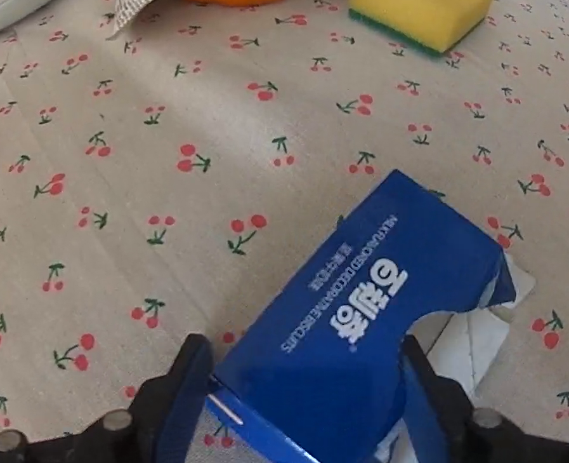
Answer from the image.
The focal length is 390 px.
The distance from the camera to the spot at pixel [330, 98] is 6 inches.
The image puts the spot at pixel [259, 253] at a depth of 6 inches.
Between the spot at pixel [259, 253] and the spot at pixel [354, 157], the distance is 2 inches.
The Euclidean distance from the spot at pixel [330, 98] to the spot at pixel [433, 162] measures 2 inches.
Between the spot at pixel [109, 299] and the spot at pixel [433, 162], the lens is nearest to the spot at pixel [109, 299].
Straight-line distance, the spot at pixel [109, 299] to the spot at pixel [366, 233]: 4 inches.
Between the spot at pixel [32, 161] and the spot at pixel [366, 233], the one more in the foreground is the spot at pixel [366, 233].
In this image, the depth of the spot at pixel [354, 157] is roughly 6 inches.
